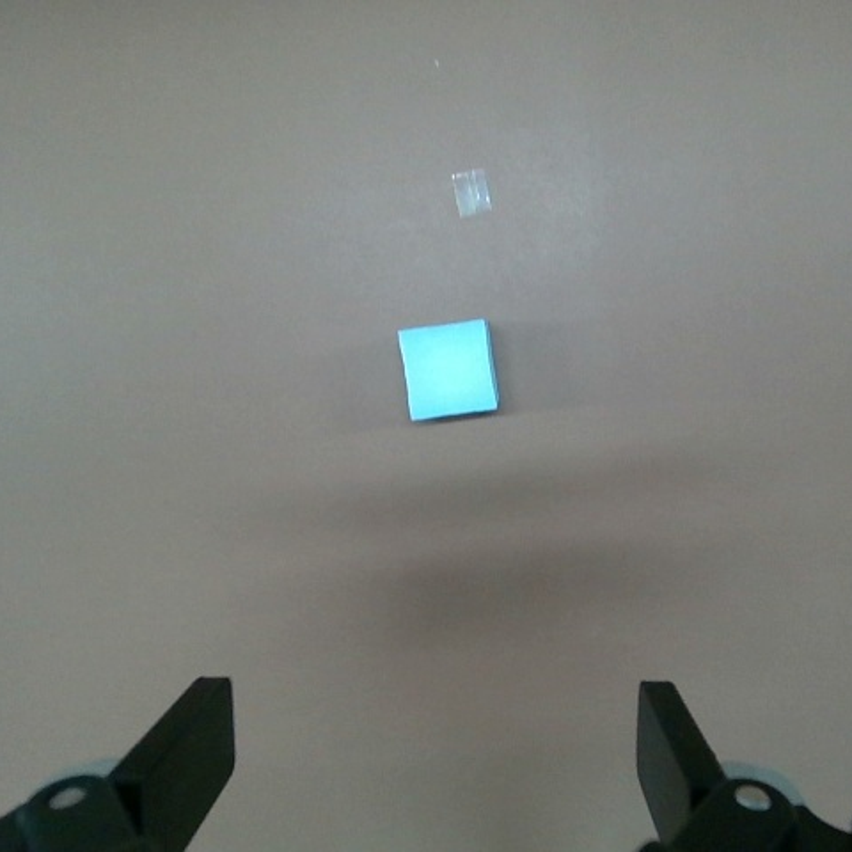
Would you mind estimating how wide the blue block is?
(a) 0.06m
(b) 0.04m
(a)
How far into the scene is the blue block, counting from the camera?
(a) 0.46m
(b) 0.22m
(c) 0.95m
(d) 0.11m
(a)
